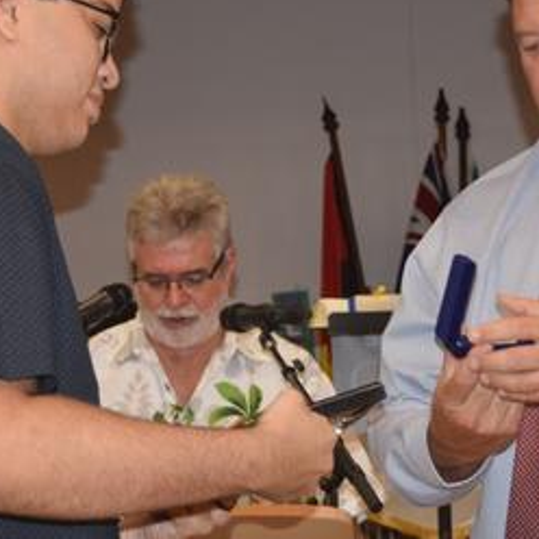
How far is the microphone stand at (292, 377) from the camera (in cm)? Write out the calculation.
Edge pixels: (264, 329), (337, 502)
Physical size across the line of sight ≈ 29.8 cm
Size in pixels = √((337 − 264)² + (502 − 329)²) = 188 px
Focal length ≈ 1640 px
Depth = focal length × physical size ÷ size in pixels = 1640 × 29.8 ÷ 188 = 260.0 cm
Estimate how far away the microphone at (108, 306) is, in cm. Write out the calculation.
Edge pixels: (80, 319), (133, 296)
Physical size across the line of sight ≈ 9.5 cm
Size in pixels = √((133 − 80)² + (319 − 296)²) = 58 px
Depth = focal length × physical size ÷ size in pixels = 1640 × 9.5 ÷ 58 = 268.6 cm
